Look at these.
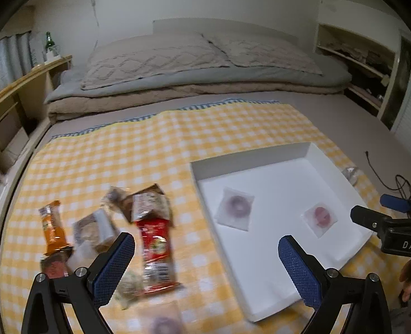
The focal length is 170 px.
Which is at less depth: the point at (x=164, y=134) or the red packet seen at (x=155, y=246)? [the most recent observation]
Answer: The red packet seen at (x=155, y=246).
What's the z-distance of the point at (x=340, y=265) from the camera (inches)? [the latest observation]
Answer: 7.7 inches.
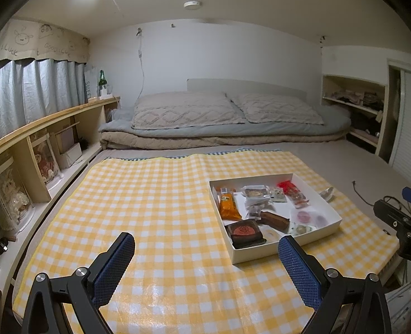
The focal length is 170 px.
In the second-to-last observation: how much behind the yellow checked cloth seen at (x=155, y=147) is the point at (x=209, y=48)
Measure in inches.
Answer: 13.8 inches.
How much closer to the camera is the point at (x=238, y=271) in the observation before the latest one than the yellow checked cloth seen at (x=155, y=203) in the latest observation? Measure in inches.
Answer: 11.0 inches.
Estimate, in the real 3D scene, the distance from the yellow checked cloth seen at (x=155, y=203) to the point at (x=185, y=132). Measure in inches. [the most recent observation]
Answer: 22.4 inches.
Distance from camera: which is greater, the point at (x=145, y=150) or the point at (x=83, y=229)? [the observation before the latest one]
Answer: The point at (x=145, y=150).
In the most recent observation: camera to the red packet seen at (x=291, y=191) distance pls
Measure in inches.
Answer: 20.2 inches.
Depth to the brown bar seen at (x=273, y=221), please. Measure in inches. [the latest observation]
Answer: 16.0 inches.
